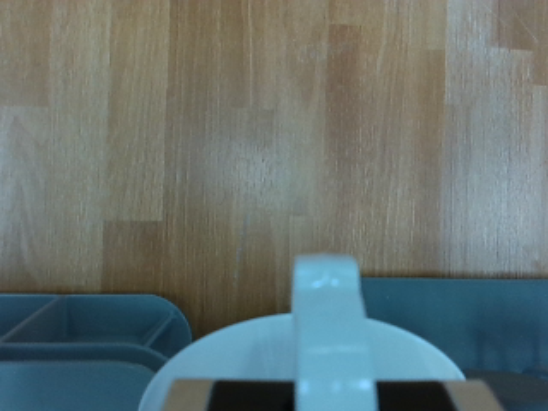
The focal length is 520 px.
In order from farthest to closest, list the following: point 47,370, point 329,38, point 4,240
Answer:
1. point 329,38
2. point 4,240
3. point 47,370

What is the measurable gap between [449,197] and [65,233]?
0.651 feet

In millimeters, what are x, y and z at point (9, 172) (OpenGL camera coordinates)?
(-128, 15, -247)

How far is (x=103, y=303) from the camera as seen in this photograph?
242mm

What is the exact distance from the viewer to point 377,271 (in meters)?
0.279

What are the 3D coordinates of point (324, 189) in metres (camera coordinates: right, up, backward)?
(0.022, 0.008, -0.274)

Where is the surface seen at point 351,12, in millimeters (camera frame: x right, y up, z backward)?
(36, 101, -278)

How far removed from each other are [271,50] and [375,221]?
10.5 centimetres

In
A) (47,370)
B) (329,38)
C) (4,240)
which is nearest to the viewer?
(47,370)

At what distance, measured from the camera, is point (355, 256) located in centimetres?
27.7

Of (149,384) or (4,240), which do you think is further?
(4,240)

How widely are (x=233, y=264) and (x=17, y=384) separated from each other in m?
0.138

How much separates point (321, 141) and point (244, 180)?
46 mm

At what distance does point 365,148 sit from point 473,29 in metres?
0.091

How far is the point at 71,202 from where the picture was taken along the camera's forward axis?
0.825ft

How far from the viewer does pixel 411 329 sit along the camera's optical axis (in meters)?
0.261

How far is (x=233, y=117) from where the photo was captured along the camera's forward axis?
26.6 cm

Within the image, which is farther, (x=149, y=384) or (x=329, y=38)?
(x=329, y=38)

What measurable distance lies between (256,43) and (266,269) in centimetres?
11.6

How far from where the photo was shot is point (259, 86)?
10.58 inches

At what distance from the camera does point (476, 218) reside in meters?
0.290

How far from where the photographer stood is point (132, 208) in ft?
0.842

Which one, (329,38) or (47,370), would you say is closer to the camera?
(47,370)
